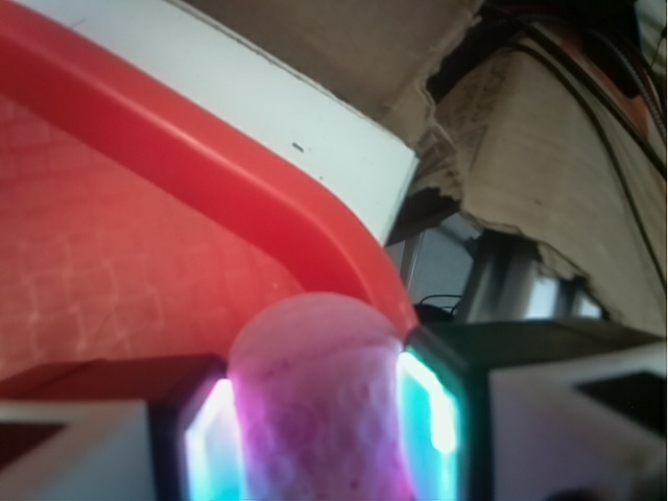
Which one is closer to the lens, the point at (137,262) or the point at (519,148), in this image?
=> The point at (137,262), I think.
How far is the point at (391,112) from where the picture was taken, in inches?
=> That's 4.7 inches.
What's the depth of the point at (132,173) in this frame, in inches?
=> Around 3.3 inches.
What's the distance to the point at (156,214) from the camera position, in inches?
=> 3.3 inches, roughly.
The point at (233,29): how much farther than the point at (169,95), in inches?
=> Around 1.5 inches deeper.
